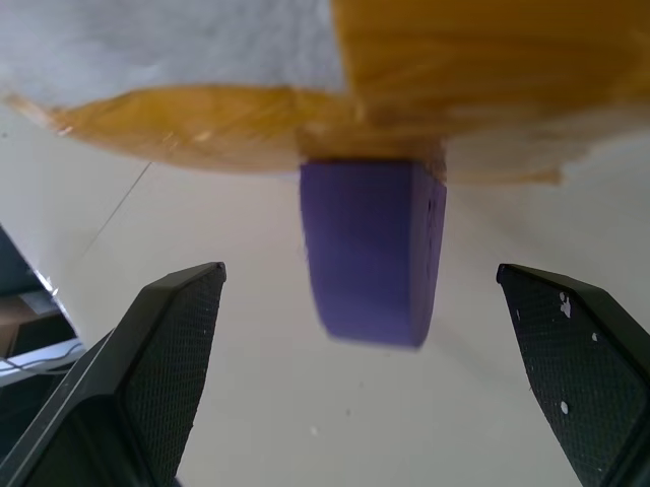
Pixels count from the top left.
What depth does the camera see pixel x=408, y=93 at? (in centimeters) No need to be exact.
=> 6cm
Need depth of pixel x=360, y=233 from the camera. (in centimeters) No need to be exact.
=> 8cm
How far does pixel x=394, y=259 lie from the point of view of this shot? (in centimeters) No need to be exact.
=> 8cm
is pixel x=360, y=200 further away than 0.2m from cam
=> nope
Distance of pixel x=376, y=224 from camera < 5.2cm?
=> nope
